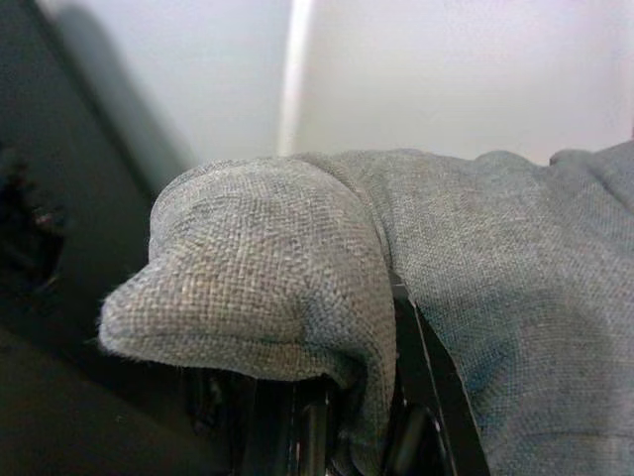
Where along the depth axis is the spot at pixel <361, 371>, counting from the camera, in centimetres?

6.6 cm

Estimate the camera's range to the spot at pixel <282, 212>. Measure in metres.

0.069 m

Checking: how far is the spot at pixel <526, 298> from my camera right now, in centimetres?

8.6 cm

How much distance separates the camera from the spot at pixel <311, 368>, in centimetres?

6.2 cm

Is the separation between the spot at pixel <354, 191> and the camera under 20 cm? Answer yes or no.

yes

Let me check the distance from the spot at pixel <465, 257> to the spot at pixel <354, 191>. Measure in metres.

0.035 m

